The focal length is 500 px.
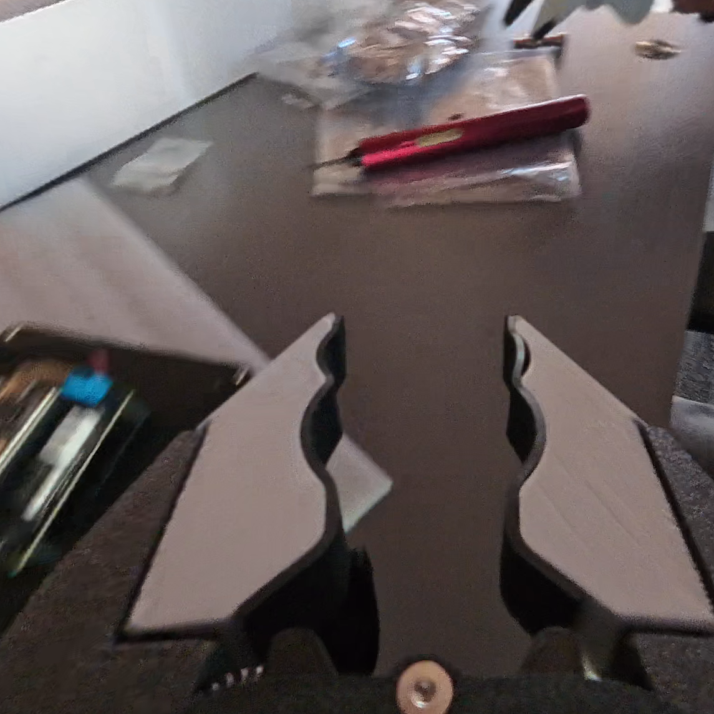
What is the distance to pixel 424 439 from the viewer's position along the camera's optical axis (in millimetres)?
218

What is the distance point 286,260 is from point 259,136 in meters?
0.139

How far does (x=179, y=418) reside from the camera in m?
0.229

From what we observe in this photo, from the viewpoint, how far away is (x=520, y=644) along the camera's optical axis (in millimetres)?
165

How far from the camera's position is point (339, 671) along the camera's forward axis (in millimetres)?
171

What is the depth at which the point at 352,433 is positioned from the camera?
0.738ft

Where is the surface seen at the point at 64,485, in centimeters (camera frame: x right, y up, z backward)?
(-10.2, -4.6, -19.7)

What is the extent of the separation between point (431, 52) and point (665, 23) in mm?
229

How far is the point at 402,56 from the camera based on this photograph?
0.381 metres

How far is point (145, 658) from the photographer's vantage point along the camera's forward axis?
6.2 centimetres

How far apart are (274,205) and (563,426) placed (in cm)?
28.0

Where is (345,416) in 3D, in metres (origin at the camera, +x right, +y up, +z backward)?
(-0.003, -0.027, -0.231)

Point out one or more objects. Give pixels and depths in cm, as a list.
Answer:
- circuit board (8,455): 19.4 cm

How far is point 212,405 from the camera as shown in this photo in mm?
231
